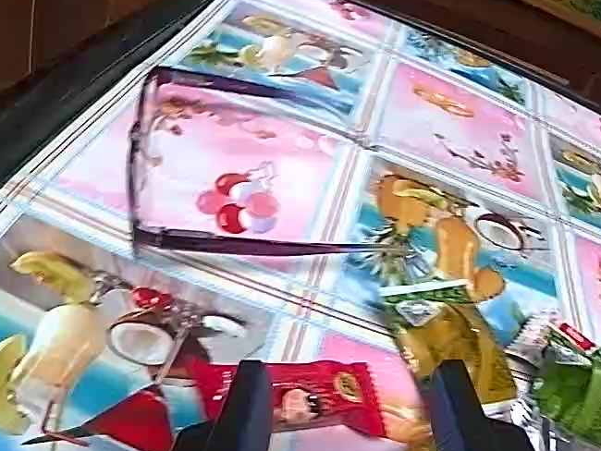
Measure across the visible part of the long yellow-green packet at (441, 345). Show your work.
Actual size ≈ 3.7 cm
Endpoints: (407, 363), (486, 324)
Size in the image = √((486 - 407)² + (363 - 324)²) = 88 px
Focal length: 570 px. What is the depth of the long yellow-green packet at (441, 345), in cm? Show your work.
Distance = focal length · actual size / size in the image = 570 · 3.7 / 88 = 24.0 cm
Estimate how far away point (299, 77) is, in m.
0.403
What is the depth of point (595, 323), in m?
0.301
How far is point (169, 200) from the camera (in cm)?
26.5
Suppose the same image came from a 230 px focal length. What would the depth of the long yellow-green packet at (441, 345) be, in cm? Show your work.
Distance = focal length · actual size / size in the image = 230 · 3.7 / 88 = 9.7 cm
